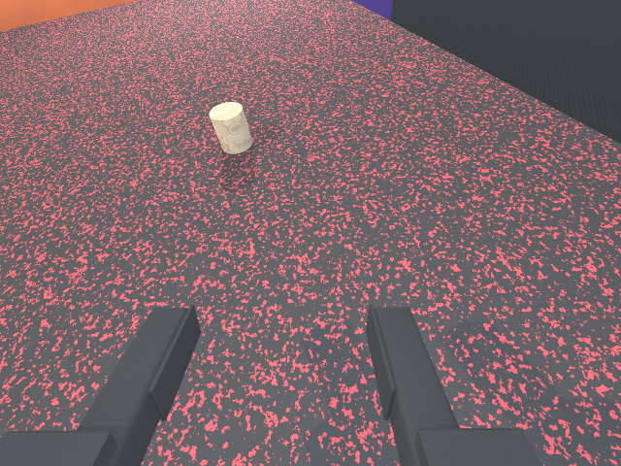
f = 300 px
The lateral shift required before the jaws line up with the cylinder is 56 millimetres to the left.
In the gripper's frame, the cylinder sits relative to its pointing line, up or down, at 38 millimetres up.
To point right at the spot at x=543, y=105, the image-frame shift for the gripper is up.
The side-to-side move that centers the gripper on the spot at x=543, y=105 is 225 millimetres to the right.
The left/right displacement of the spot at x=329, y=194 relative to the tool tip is 26 millimetres to the right.
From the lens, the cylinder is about 253 millimetres away.
